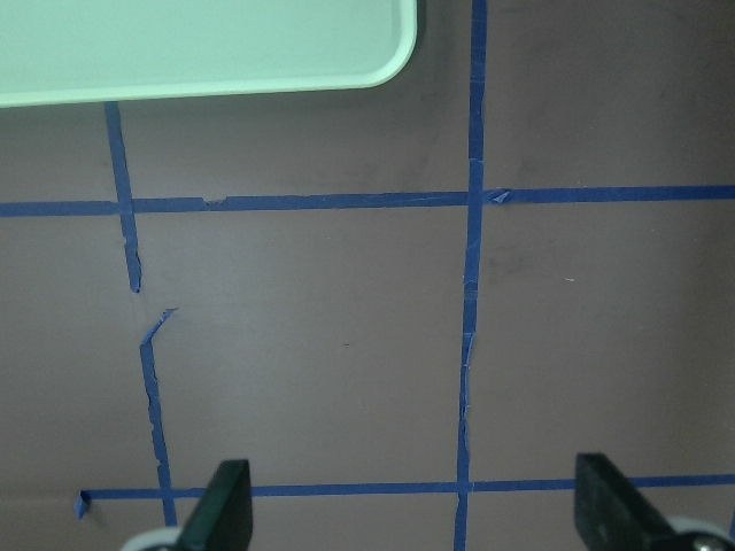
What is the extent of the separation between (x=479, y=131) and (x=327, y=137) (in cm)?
10.3

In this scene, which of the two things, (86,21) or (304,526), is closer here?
(86,21)

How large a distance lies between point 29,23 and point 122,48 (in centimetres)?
6.0

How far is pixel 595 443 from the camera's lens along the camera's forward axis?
43.6 centimetres

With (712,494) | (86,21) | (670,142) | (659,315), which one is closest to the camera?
(86,21)

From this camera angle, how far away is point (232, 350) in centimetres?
40.8

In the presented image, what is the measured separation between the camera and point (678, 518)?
0.46 metres

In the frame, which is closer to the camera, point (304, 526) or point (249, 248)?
point (249, 248)

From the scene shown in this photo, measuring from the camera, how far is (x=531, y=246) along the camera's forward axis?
15.18 inches

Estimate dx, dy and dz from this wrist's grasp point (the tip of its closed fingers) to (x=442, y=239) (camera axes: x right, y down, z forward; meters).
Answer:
(0.041, -0.085, 0.223)

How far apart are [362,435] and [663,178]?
0.29m

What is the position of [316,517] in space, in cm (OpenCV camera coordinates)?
(-4.5, 20.5, 45.5)

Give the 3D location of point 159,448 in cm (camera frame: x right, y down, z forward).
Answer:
(-17.1, 13.9, 43.3)

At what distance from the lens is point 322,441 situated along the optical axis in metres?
0.43

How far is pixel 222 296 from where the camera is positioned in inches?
15.53

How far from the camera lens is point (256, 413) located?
1.393 feet

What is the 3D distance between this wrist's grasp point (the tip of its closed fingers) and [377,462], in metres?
0.29

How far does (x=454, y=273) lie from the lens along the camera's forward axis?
1.284ft

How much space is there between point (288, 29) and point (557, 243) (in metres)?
0.23

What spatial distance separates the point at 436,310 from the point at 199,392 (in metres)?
0.20

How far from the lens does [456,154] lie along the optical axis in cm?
36.5

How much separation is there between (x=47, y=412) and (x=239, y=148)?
0.26 meters

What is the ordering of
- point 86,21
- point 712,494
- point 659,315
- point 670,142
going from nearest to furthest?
1. point 86,21
2. point 670,142
3. point 659,315
4. point 712,494

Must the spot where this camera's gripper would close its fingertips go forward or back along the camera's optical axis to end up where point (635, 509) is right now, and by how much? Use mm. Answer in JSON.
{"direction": "back", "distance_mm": 46}

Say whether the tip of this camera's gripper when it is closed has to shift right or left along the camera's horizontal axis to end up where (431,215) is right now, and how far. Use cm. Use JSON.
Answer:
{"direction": "right", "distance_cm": 3.2}

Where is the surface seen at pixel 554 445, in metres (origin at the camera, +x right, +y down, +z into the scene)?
(0.152, 0.138, 0.436)
